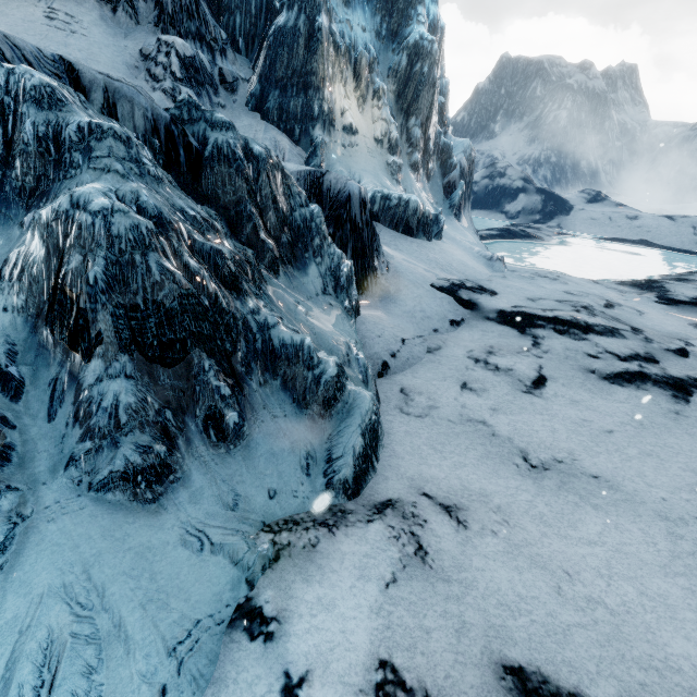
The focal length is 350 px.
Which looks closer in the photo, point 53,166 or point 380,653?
point 380,653

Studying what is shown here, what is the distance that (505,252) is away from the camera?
24000mm

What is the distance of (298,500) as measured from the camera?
157 inches

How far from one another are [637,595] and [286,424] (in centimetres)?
421

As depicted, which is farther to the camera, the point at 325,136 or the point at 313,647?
the point at 325,136

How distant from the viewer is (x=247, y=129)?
13.1 meters

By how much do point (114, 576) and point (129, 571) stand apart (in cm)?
10

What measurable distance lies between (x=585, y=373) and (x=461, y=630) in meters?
6.40

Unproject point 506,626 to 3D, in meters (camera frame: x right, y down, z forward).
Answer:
(1.44, 2.54, 3.18)

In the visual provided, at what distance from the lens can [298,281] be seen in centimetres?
661

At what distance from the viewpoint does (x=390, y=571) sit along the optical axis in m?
3.46

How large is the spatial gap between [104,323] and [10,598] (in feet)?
7.22

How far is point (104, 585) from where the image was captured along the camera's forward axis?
9.06 feet

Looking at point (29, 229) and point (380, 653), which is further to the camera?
point (29, 229)

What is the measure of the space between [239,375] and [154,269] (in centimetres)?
150

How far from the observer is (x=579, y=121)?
244 ft

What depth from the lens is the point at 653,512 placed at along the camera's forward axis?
180 inches

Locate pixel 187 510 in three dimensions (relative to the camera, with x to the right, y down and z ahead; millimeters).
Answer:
(-1585, 1596, 3439)

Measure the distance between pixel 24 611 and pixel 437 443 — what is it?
187 inches

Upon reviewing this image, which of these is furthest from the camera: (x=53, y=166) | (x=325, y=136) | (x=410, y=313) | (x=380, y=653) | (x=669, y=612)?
(x=325, y=136)

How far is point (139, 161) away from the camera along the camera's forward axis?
427 cm

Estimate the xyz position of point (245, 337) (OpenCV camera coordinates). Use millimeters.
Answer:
(-1329, -148, 4500)

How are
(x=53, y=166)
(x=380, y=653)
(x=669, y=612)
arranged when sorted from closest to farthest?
(x=380, y=653) → (x=669, y=612) → (x=53, y=166)
